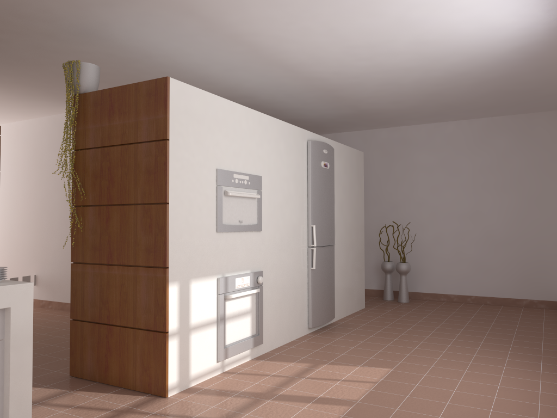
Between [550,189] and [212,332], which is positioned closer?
[212,332]

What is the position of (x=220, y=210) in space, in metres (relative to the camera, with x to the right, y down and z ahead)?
(-0.42, 0.01, 3.48)

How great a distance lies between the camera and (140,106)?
3.14 metres

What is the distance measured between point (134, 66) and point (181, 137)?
1609 millimetres

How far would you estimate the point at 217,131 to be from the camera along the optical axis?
3.49m

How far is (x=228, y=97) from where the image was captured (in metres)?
5.41

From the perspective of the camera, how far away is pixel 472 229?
6544mm

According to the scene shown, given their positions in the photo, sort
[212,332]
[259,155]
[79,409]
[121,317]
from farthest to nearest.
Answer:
[259,155] > [212,332] > [121,317] > [79,409]

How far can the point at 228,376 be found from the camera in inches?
133

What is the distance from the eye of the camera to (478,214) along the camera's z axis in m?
6.51

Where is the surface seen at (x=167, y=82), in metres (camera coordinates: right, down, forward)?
(-0.70, -0.80, 3.03)

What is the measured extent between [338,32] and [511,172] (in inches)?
152

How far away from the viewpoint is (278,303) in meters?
4.22

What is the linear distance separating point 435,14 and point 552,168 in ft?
12.4

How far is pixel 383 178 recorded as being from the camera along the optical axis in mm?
7171

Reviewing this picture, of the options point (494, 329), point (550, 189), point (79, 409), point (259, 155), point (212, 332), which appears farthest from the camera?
point (550, 189)

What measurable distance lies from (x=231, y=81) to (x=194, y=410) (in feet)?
10.5

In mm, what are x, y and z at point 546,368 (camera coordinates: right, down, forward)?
(1971, 1175, 3550)

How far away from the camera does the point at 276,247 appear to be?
419 cm

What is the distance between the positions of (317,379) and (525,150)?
180 inches

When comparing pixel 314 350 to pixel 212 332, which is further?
pixel 314 350

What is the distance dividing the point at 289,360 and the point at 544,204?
4.23m
